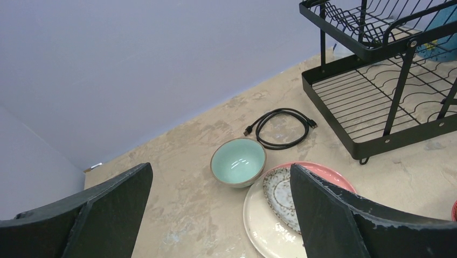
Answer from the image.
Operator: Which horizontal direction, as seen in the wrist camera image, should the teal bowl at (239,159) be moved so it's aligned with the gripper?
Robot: left
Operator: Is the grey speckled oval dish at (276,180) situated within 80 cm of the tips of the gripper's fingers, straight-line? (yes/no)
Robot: yes
